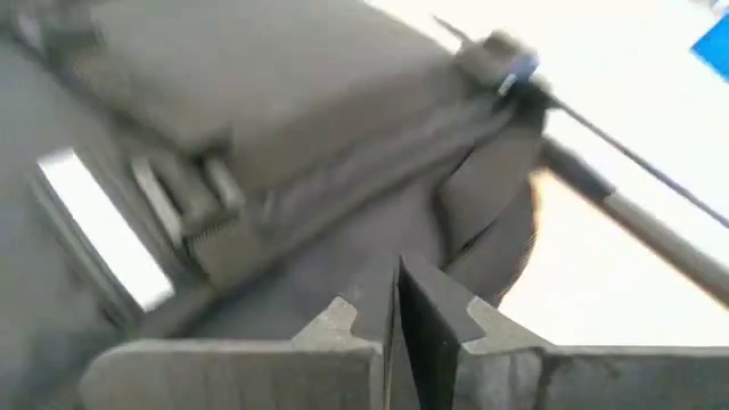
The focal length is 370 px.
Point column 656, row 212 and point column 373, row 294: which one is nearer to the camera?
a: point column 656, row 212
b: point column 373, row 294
b: point column 373, row 294
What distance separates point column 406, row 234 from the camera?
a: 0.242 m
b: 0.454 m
a: 0.242 m
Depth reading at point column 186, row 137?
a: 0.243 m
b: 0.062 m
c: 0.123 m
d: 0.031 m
a: 0.243 m
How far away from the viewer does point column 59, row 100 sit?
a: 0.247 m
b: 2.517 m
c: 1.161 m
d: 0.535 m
a: 0.247 m
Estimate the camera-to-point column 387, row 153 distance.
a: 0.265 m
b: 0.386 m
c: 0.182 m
a: 0.265 m
